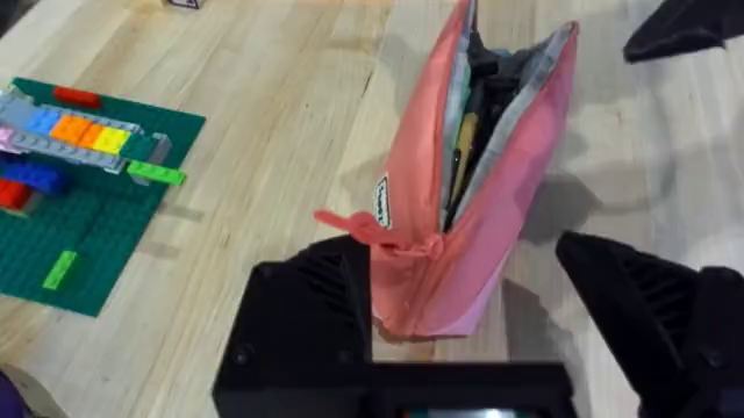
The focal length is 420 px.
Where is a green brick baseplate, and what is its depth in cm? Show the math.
Location: (145, 170)
Edge pixels: (129, 166), (184, 179)
Size in the image = √((184 - 129)² + (179 - 166)²) = 57 px
True size ≈ 3.1 cm
Depth = focal length × true size / size in the image = 420 × 3.1 / 57 = 22.8 cm
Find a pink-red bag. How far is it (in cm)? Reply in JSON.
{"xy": [435, 267], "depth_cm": 19.0}
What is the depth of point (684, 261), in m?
0.289
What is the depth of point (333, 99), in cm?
34.7
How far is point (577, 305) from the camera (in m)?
0.270
